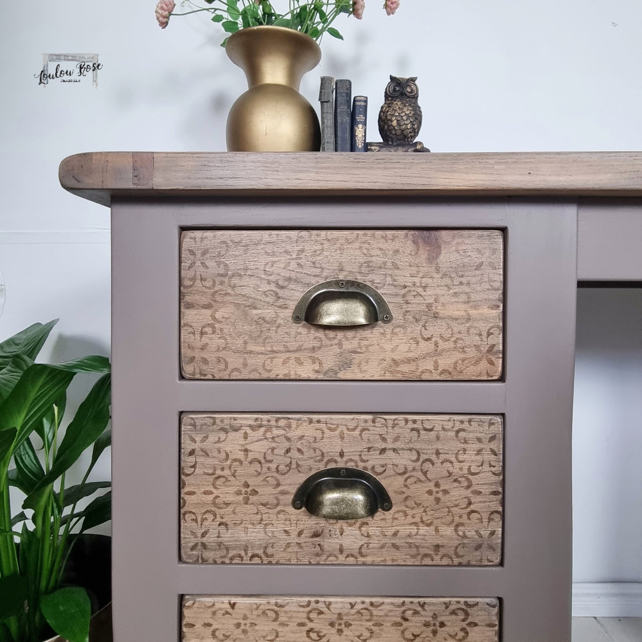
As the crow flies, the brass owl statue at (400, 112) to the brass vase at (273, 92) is 15.2 centimetres.
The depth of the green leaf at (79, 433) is 72.3 centimetres.
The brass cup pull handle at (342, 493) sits 59.8 centimetres from the camera.
